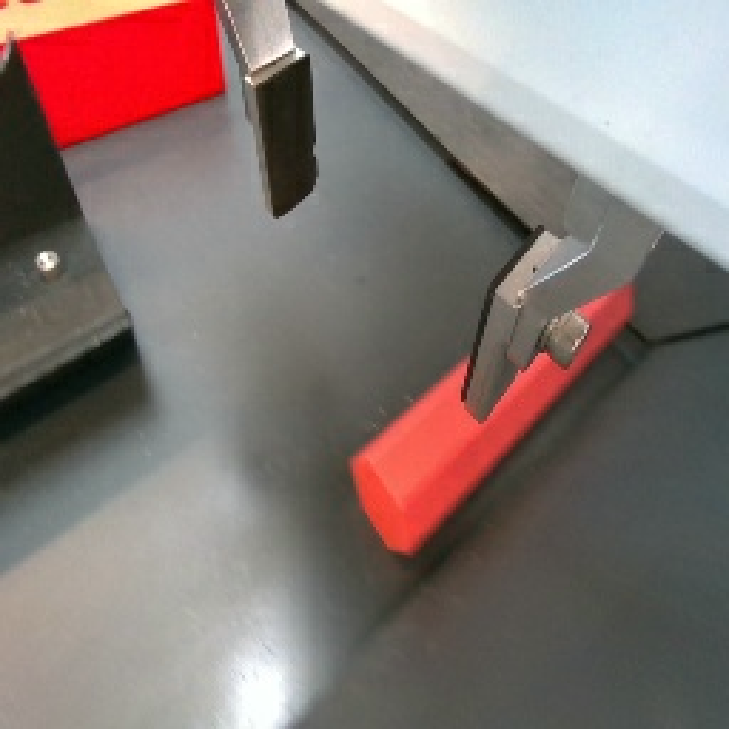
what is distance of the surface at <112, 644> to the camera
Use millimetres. It's about 150 mm away.
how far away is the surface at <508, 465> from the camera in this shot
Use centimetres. Approximately 19.1 cm.
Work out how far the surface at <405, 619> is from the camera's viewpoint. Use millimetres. Maybe 145 mm.
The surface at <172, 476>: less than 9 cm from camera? Nope.
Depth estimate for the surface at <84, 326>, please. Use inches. It's 8.0 in away.
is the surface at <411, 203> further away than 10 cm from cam Yep.
